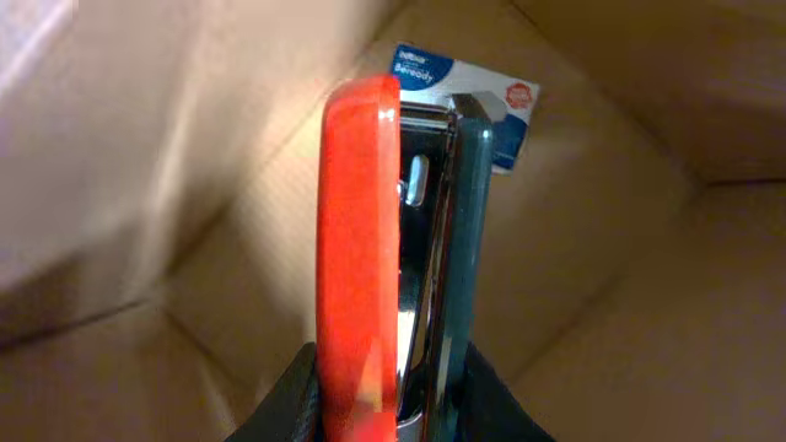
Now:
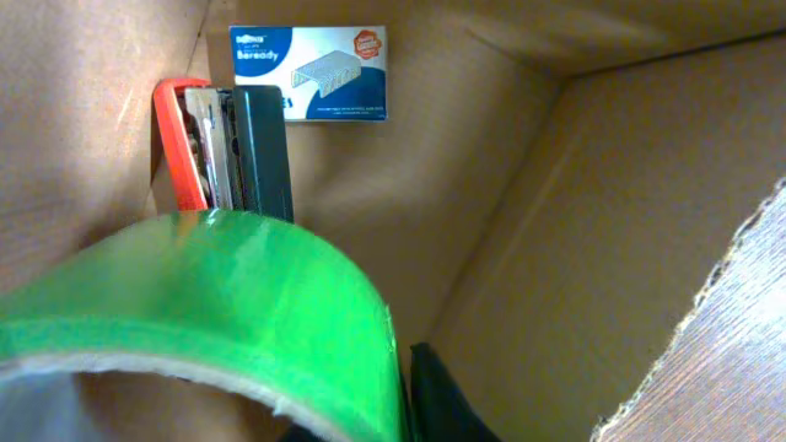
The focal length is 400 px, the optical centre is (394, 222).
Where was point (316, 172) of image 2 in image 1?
hidden
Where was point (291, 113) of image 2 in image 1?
hidden
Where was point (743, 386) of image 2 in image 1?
out of view
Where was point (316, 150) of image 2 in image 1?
hidden
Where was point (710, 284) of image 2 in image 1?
out of view
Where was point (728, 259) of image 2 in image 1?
out of view
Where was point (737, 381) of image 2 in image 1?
out of view
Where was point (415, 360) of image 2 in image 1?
on the gripper
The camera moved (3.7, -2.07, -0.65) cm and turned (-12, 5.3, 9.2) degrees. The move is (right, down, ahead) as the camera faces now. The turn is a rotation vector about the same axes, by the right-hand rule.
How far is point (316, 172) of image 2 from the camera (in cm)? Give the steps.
Match in image 1: hidden, so can't triangulate
Depth by eye ≈ 15.7 cm
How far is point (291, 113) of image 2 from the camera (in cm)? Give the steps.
Match in image 1: hidden, so can't triangulate
Depth by eye ≈ 13.6 cm
